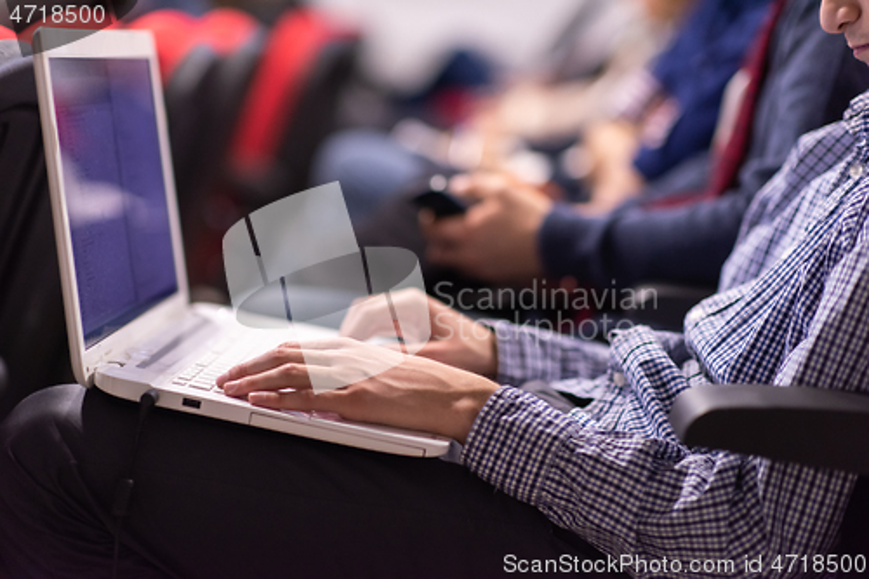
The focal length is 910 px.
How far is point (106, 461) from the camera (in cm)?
60.5
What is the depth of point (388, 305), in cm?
74.0
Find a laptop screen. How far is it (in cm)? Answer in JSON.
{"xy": [112, 190], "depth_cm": 68.2}
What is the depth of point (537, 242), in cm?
96.8
